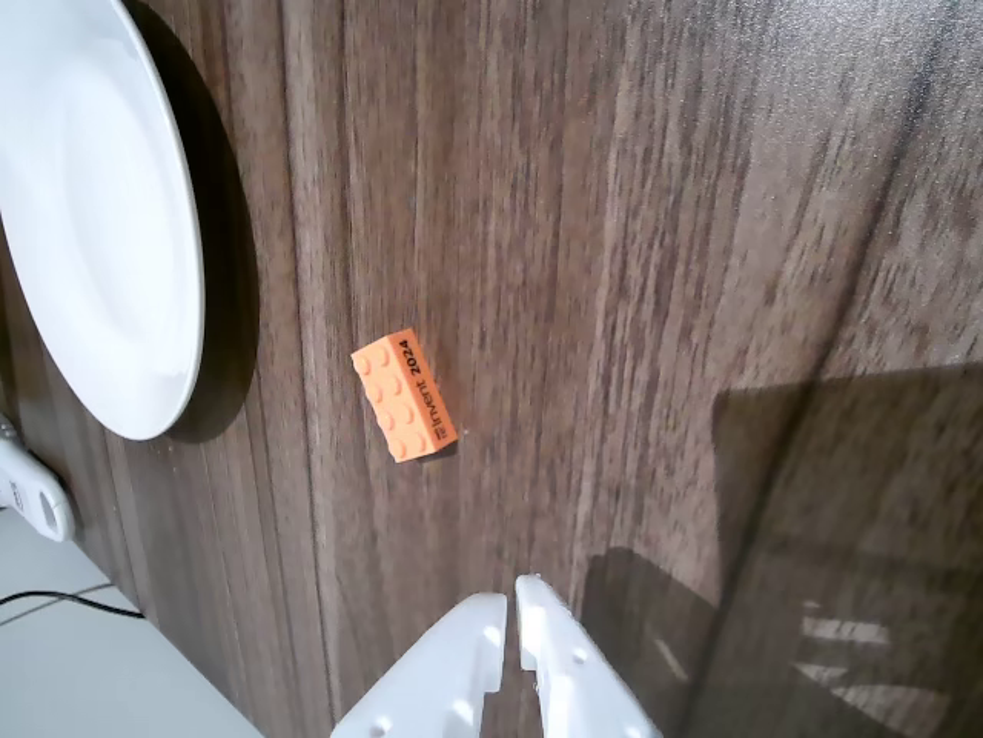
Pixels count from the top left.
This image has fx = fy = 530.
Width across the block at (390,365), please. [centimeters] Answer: 2 cm
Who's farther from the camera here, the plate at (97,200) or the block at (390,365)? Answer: The plate
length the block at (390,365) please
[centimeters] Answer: 4 cm
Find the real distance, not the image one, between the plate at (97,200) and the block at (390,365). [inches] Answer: 7 in
